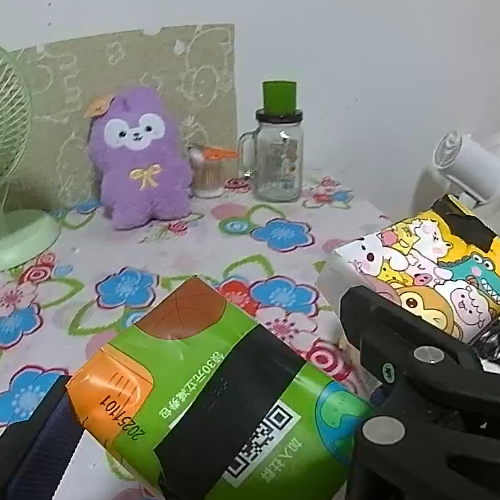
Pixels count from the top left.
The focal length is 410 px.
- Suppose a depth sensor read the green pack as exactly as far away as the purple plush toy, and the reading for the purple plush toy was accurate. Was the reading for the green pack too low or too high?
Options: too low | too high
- too high
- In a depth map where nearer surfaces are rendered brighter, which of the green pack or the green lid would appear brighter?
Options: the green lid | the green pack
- the green pack
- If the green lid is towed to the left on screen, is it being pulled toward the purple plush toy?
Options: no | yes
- yes
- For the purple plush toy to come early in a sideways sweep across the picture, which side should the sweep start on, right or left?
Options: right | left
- left
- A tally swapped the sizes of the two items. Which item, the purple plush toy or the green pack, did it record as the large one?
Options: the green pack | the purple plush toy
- the green pack
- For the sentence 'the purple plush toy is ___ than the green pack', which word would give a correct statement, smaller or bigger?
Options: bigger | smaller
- bigger
